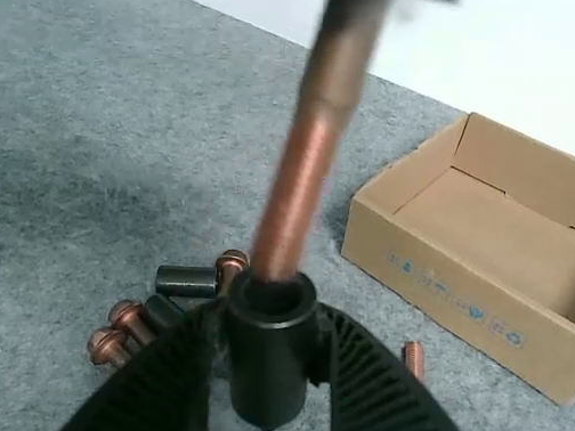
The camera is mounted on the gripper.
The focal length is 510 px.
[request] what is distance of the black sleeve at 270,344 to the camera
Use millimeters.
[reply] 107mm
[request] how far the black sleeve at 270,344 from the open box at 458,299
Use millimeters.
[reply] 198mm
[request] Which is closer: the spot at 528,382, the spot at 114,428?
[reply] the spot at 114,428
